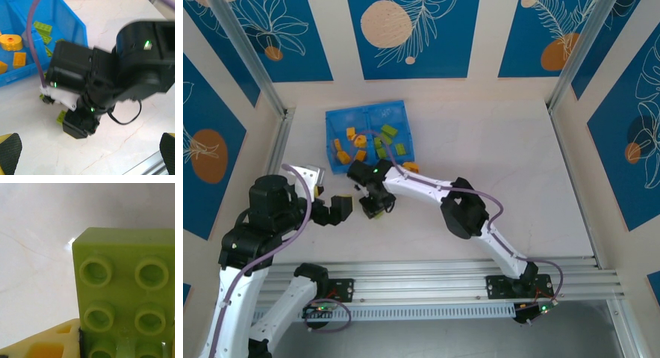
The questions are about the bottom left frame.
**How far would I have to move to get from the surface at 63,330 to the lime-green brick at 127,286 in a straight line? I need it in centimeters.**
Close to 3.3 cm.

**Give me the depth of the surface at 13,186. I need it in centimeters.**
Its depth is about 11.5 cm.

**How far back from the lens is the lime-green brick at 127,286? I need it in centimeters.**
It's about 6.8 cm away.

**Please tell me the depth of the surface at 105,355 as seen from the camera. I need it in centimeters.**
Estimated at 7.8 cm.

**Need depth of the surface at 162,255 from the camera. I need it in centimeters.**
Depth: 6.1 cm.

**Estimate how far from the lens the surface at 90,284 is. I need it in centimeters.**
Depth: 6.7 cm.

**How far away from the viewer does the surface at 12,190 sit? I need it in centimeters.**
The surface at 12,190 sits about 11.5 cm away.

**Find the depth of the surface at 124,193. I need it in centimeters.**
That's 9.7 cm.

